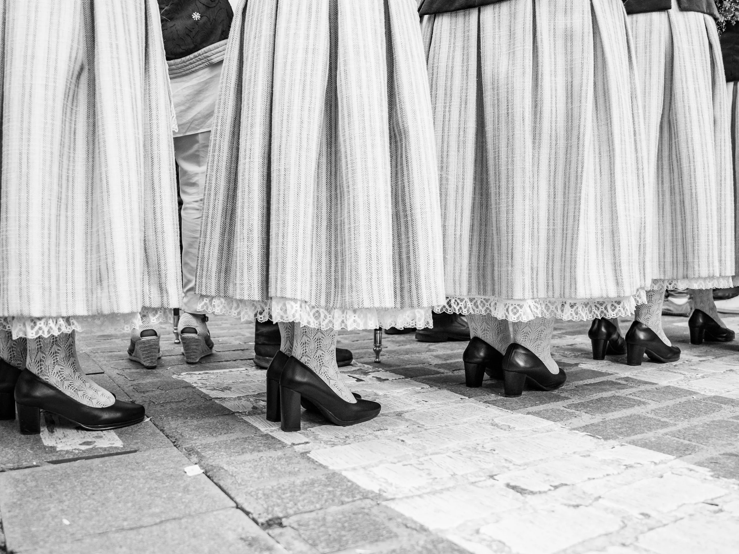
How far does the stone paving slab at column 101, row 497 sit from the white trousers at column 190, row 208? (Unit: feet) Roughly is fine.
4
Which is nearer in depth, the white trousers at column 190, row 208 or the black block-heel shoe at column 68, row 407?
black block-heel shoe
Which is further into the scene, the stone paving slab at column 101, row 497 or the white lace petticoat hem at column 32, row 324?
white lace petticoat hem
